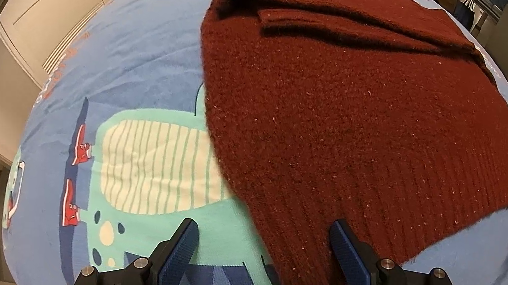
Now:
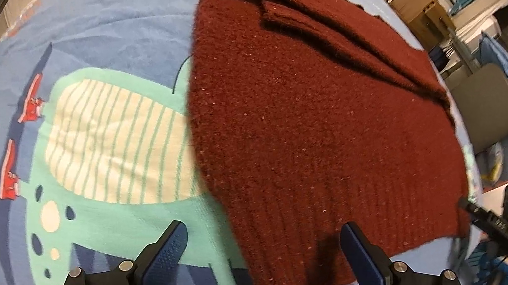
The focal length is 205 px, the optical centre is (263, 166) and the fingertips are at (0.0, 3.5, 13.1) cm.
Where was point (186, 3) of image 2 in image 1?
[191, 35]
